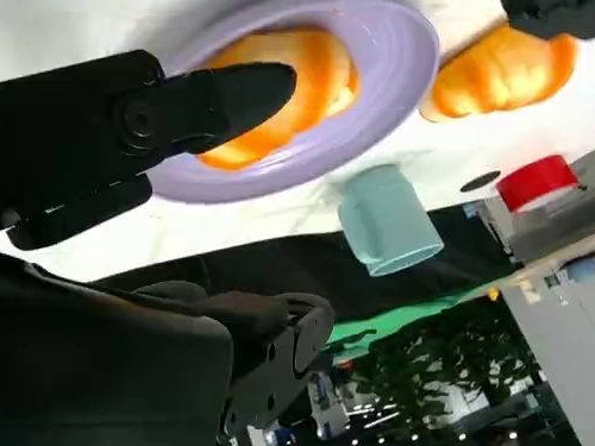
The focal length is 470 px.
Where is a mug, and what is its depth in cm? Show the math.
Position in the image: (389, 231)
Edges: (348, 241), (419, 202)
Size in pixels = sqrt((419 - 348)^2 + (241 - 202)^2) = 81 px
Real size: about 8.3 cm
Depth = focal length * real size / size in pixels = 470 * 8.3 / 81 = 48.2 cm
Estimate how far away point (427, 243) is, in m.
0.445
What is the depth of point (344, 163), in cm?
37.0
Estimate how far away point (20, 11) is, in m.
0.187
